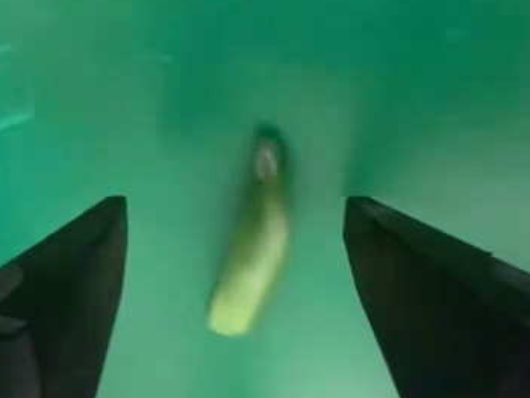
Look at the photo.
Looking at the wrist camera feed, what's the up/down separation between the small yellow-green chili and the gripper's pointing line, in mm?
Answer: 14mm down.
